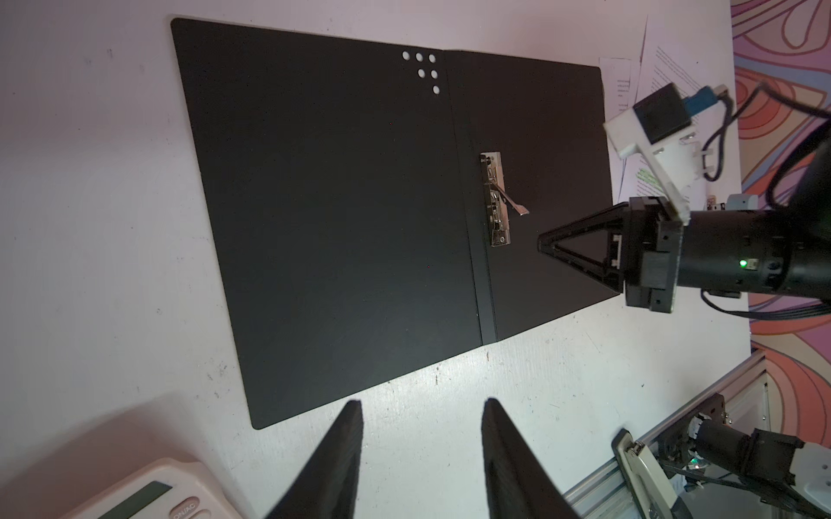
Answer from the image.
From the camera's view, the metal clip near column 497, row 197 is on which side of the calculator near column 174, row 489: right or left? Right
If a depth map placed the metal clip near column 497, row 197 at the distance where the calculator near column 174, row 489 really is, would the mapped distance for the metal clip near column 497, row 197 be too high or too low? Too low
Sliding the metal clip near column 497, row 197 toward the calculator near column 174, row 489? Push it right or left, as the camera sees it? Left
